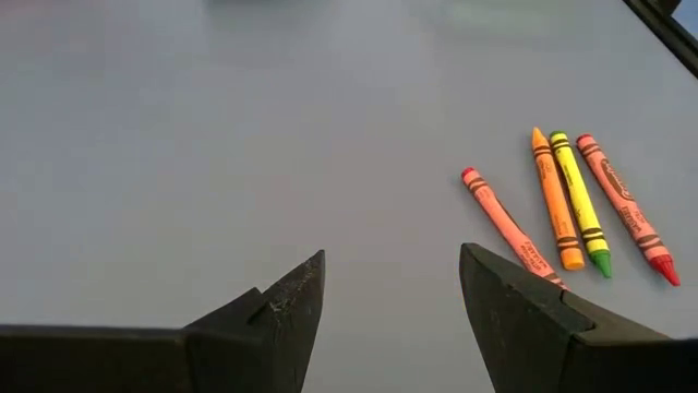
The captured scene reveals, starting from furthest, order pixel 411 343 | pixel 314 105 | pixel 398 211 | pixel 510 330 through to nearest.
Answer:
pixel 314 105, pixel 398 211, pixel 411 343, pixel 510 330

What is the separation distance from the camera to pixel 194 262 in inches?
7.05

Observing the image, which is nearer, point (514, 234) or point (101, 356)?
point (101, 356)

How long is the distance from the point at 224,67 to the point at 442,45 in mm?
176

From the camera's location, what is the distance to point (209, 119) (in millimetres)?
244

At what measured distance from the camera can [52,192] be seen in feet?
0.697

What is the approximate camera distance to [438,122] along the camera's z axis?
230 mm

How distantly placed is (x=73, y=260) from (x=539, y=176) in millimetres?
257

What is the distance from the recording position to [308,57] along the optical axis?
28.3cm

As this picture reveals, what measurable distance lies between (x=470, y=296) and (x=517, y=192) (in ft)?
0.393

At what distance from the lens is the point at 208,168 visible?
0.712 feet

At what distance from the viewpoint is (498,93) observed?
0.803 feet

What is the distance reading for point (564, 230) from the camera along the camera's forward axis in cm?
16.9

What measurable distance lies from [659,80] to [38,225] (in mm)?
409

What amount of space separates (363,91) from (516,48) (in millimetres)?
130

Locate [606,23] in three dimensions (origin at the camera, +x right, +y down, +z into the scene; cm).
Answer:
(21.2, -14.7, 29.1)

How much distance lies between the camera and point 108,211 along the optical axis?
0.202m

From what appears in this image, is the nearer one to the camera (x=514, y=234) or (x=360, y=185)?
(x=514, y=234)

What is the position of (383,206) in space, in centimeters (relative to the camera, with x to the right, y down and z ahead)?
(1.7, 0.4, 19.3)

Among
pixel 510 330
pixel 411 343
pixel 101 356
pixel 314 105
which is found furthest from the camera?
pixel 314 105

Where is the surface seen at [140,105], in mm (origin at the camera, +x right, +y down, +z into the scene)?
(-157, -70, 259)

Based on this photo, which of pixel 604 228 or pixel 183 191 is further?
pixel 183 191

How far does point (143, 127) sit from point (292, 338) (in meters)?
0.229
